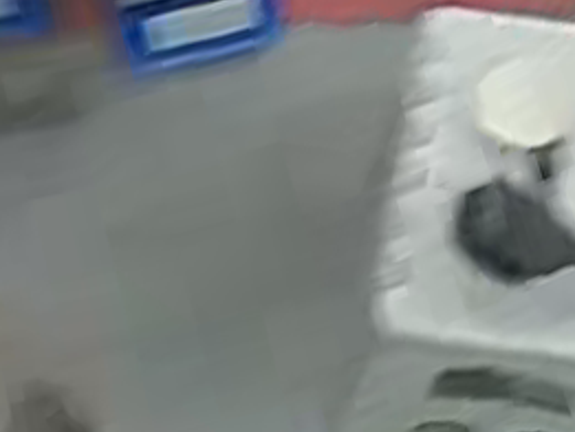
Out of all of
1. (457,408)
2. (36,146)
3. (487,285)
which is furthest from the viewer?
(36,146)

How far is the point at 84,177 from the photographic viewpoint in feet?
5.07

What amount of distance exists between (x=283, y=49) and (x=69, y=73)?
236 mm

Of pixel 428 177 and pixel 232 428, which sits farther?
pixel 232 428

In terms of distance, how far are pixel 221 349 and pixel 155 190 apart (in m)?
0.39

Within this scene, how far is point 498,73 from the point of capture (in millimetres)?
1112

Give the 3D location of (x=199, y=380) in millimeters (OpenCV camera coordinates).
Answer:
(-79, 147, 1253)

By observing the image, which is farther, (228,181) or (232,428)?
(228,181)

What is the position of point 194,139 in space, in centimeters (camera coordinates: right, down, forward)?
(-10.4, -8.6, 159.0)

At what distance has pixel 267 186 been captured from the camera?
5.542 ft

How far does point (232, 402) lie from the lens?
1.27 meters

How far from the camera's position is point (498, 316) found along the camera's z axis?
1023mm

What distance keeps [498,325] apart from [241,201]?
711mm

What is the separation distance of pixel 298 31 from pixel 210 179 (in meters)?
0.22

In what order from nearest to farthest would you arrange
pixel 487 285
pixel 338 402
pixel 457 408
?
pixel 487 285
pixel 457 408
pixel 338 402

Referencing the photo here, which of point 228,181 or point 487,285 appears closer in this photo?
point 487,285

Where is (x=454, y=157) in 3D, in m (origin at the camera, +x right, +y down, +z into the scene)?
(0.135, -0.047, 1.126)

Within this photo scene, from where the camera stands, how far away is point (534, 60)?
44.22 inches

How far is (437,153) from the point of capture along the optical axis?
1120 mm

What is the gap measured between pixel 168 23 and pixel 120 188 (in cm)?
23.7

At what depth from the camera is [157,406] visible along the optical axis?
124.4 centimetres

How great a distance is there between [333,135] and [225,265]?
209 millimetres

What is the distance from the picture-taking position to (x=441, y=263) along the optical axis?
1.03 meters
